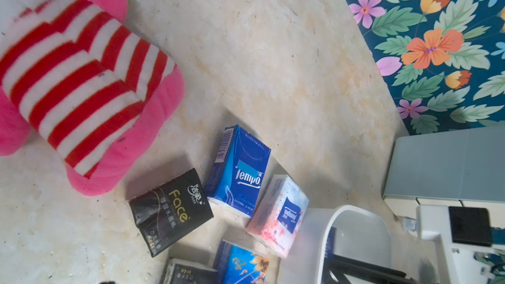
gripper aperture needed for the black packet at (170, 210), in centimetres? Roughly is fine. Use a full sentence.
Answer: Measured across, the black packet at (170, 210) comes to 6 cm.
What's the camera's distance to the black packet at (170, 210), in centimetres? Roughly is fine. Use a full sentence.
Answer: In this image, the depth of the black packet at (170, 210) is roughly 18 cm.
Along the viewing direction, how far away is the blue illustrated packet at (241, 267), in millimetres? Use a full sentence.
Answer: The estimated depth of the blue illustrated packet at (241, 267) from the camera is 215 mm.
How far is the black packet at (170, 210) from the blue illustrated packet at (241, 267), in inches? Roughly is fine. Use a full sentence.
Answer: A string stretched from the black packet at (170, 210) to the blue illustrated packet at (241, 267) would measure 4 in.
